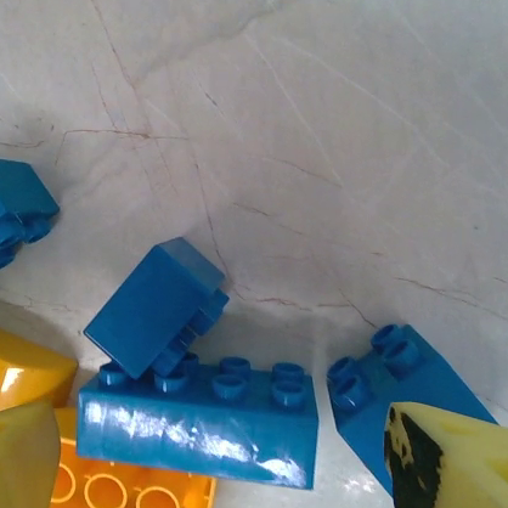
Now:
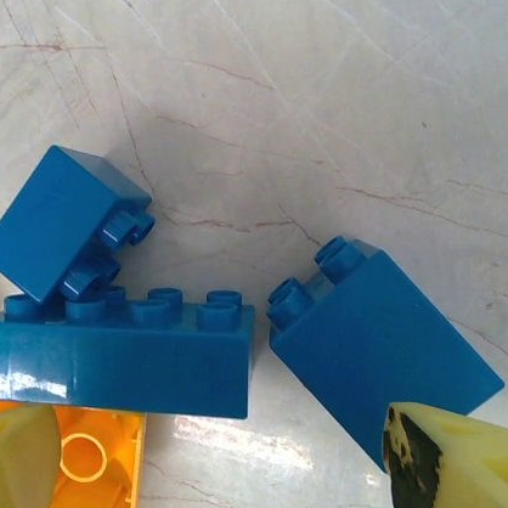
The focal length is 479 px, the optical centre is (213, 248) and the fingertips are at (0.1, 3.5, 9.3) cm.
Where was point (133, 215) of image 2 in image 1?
[215, 301]
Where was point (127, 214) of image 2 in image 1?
[212, 302]
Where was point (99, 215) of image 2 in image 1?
[190, 306]
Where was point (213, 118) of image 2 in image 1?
[284, 208]
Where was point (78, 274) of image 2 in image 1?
[168, 353]
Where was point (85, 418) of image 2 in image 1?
[163, 475]
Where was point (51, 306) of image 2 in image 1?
[143, 380]
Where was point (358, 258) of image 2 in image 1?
[418, 359]
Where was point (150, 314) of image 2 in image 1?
[230, 394]
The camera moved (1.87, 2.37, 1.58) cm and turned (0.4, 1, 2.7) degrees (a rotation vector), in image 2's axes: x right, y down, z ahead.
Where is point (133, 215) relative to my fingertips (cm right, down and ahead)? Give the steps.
In image 1: (215, 301)
Lens distortion: small
With the camera's turn undone = (215, 301) rotated by (-0.4, -1, -2.7) degrees = (209, 304)
Disparity in y = 304 - 215 = 89 px
Pixels from centre = 304 - 248 = 56 px
Depth = (focal length * move down - pixels from centre * move ahead) / disparity = (479 * 2.37 - 56 * 1.58) / 89 = (1135.23 - 88.48) / 89 = 1046.75 / 89 = 11.8 cm
Right of the camera = (x - centre x) * depth / focal length = (133 - 213) * 11.8 / 479 = -2.0 cm
Down from the camera = (y - centre y) * depth / focal length = (215 - 248) * 11.8 / 479 = -0.8 cm
Offset = (right, down, depth) - fingertips = (-2.0, -0.8, 11.8) - (0.1, 3.5, 9.3) = (-2.1, -4.3, 2.5) cm
Between the fingers? no
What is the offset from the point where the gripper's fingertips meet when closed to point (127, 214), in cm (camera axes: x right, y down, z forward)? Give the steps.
In image 1: (212, 302)
Lens distortion: small
With the camera's turn undone = (212, 302) rotated by (-0.4, -1, -2.7) degrees = (206, 306)
Disparity in y = 306 - 214 = 92 px
Pixels from centre = 306 - 248 = 58 px
Depth = (focal length * move down - pixels from centre * move ahead) / disparity = (479 * 2.37 - 58 * 1.58) / 92 = (1135.23 - 91.64) / 92 = 1043.59 / 92 = 11.3 cm
Right of the camera = (x - centre x) * depth / focal length = (127 - 213) * 11.3 / 479 = -2.0 cm
Down from the camera = (y - centre y) * depth / focal length = (214 - 248) * 11.3 / 479 = -0.8 cm
Offset = (right, down, depth) - fingertips = (-2.0, -0.8, 11.3) - (0.1, 3.5, 9.3) = (-2.1, -4.3, 2.0) cm
Between the fingers? no
